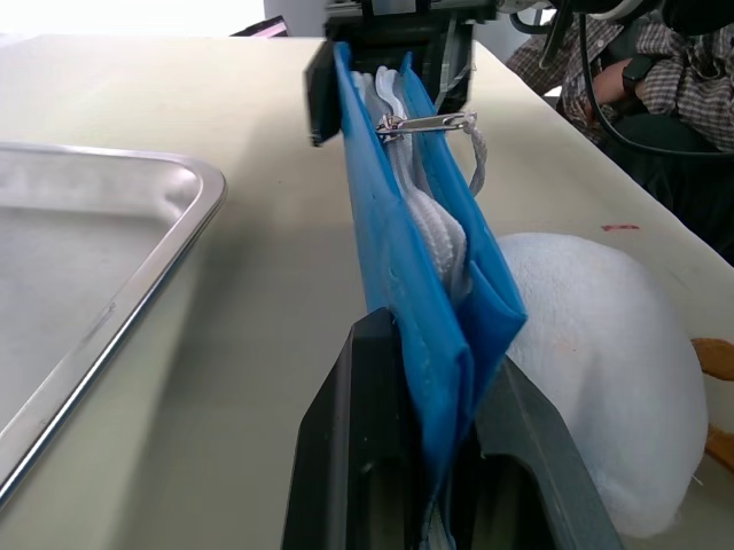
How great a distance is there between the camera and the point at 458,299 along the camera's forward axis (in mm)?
70

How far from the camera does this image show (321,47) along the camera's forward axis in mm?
188

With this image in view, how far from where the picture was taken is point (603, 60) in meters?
0.923

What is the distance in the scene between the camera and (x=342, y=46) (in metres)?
0.163

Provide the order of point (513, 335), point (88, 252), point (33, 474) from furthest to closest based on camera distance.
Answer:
point (88, 252)
point (33, 474)
point (513, 335)

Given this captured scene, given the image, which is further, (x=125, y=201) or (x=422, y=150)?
(x=125, y=201)

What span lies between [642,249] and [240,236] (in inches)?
7.77

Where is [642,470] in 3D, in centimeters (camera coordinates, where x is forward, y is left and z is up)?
(9.6, -5.9, -4.3)

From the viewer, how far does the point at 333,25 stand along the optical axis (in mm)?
193

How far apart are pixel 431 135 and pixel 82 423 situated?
5.23 inches

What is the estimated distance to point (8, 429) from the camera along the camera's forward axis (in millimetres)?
110

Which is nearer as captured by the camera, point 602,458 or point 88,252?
point 602,458

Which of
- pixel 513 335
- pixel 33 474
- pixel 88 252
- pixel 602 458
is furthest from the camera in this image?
pixel 88 252

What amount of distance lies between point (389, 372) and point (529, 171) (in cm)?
25.4

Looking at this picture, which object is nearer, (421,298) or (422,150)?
(421,298)

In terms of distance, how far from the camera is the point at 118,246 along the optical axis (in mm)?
216

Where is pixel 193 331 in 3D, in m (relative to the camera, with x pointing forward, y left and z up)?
(0.168, 0.066, -0.022)

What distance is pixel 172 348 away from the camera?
161mm

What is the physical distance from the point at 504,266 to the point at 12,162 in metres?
0.267

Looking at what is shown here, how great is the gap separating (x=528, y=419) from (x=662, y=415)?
0.058 meters

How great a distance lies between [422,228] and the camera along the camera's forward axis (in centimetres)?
7.9

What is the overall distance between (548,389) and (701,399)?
0.132 feet

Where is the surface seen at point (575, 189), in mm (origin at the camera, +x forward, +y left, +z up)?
(268, -124, 51)
